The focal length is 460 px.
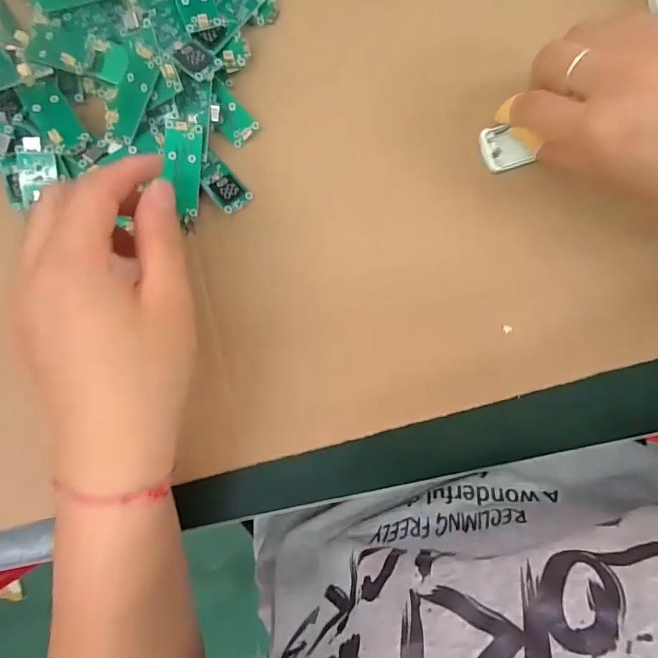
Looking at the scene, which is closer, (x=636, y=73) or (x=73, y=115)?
(x=636, y=73)

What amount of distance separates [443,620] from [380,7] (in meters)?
0.31

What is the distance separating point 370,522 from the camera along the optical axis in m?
0.30

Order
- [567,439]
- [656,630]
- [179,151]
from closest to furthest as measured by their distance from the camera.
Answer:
1. [656,630]
2. [179,151]
3. [567,439]

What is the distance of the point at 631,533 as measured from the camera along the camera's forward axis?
0.679 feet

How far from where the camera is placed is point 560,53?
200mm

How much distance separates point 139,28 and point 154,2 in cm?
2.9

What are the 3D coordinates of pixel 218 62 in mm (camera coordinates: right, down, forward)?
(-58, -140, 239)

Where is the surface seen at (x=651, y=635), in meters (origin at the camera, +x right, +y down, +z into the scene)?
(0.117, 0.110, 0.166)

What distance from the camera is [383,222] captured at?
26.6 cm

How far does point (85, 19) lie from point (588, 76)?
10.10 inches

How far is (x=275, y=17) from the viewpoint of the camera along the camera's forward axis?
0.25 meters

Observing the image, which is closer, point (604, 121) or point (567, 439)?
point (604, 121)

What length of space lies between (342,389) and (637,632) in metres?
0.16

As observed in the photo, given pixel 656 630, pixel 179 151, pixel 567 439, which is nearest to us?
pixel 656 630

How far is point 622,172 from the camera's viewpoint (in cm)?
19.0

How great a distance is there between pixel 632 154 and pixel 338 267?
15.2 centimetres

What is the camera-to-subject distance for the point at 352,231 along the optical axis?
26.4 centimetres

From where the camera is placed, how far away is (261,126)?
0.26 meters

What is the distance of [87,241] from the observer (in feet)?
0.59

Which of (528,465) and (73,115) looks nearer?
(73,115)

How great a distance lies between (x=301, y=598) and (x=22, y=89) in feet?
1.08

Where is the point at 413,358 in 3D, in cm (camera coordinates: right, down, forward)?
(5.0, 1.7, 27.0)
